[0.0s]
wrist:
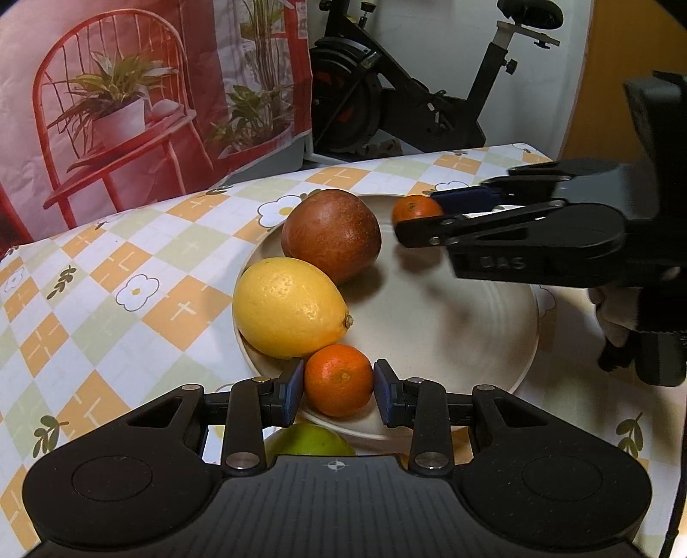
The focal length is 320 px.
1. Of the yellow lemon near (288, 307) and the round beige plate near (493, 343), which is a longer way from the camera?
The round beige plate.
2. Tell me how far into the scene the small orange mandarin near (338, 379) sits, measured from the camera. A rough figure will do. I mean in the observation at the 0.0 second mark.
140 mm.
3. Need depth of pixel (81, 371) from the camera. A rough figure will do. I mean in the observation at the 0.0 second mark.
181 mm.
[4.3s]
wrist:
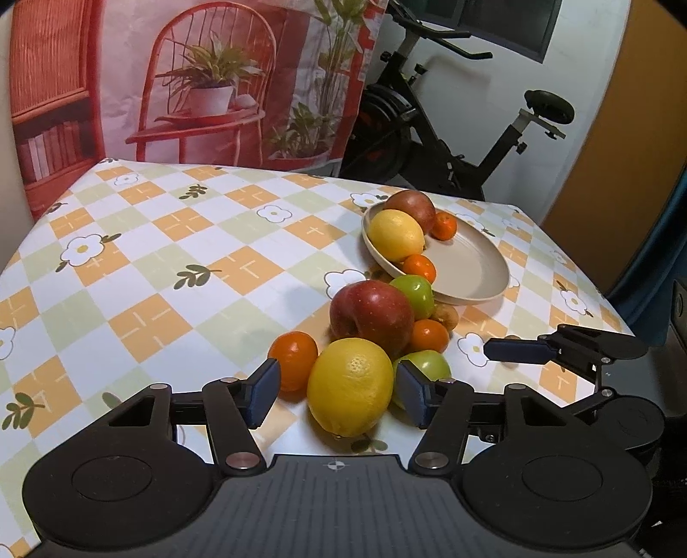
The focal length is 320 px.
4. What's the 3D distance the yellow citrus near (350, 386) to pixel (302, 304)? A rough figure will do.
123 mm.
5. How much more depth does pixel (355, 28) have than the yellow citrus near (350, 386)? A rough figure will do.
720 mm.
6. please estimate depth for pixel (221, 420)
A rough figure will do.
76 mm.
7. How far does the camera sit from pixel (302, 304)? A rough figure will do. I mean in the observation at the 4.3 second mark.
288 mm.
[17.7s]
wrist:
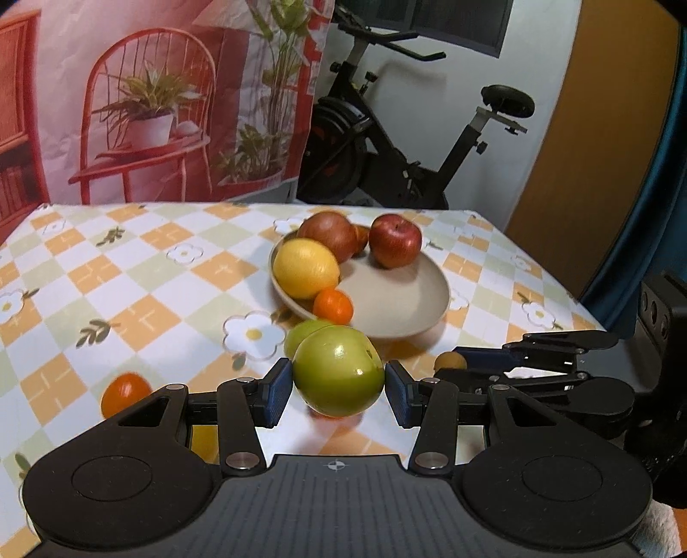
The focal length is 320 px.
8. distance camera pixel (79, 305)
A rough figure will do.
247 mm.
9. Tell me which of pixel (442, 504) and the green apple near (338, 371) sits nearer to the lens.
Pixel (442, 504).
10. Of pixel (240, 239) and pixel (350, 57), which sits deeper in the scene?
Pixel (350, 57).
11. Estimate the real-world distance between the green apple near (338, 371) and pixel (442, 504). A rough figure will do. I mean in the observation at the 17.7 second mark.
89 mm.
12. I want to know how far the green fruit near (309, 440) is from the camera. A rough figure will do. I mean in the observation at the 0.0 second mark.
121 mm.
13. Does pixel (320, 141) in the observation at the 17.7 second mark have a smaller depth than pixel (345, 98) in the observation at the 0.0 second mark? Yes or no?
No.
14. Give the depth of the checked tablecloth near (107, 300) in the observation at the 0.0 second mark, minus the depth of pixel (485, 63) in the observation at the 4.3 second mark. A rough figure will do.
-860 mm.
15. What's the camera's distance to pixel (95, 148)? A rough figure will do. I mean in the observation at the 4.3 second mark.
520 mm.
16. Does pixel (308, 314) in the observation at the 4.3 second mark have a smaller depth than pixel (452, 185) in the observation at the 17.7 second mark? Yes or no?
Yes.
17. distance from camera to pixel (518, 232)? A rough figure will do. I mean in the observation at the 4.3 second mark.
536 mm.
